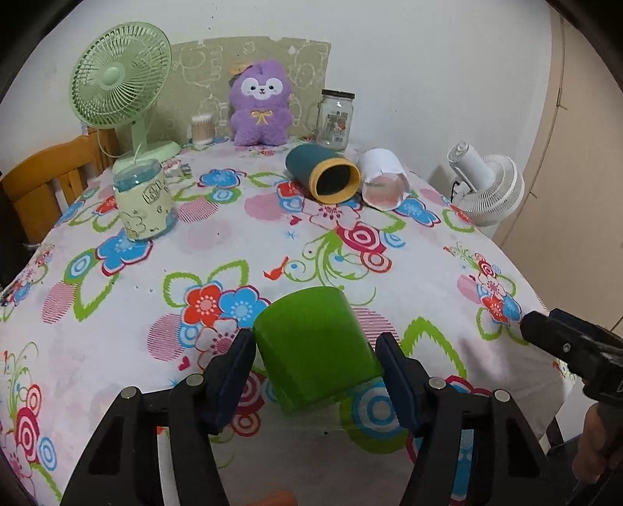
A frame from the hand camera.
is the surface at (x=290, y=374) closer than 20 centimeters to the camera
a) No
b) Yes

b

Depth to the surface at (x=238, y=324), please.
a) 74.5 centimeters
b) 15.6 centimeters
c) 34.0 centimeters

b

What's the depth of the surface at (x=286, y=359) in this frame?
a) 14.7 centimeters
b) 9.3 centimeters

b

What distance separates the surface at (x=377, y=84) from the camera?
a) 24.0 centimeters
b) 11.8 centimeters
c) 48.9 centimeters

c

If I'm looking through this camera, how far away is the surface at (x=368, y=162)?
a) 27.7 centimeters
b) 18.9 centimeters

a

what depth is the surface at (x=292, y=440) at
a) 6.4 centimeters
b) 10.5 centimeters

b

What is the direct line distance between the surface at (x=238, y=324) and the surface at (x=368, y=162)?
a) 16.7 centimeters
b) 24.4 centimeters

b

